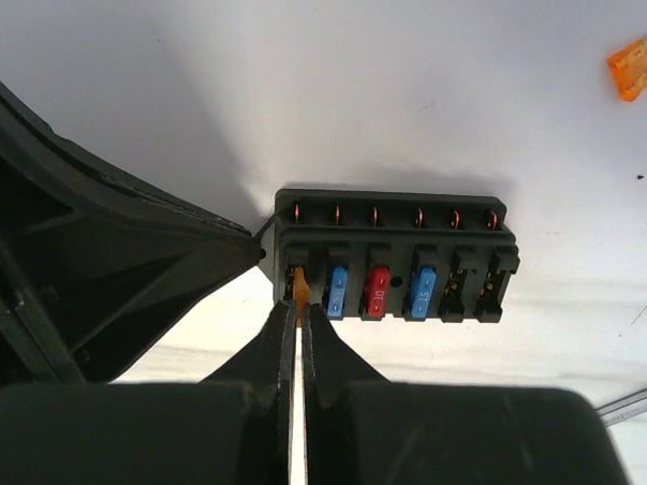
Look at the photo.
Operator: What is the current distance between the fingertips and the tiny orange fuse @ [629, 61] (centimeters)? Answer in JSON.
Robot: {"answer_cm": 15.6}
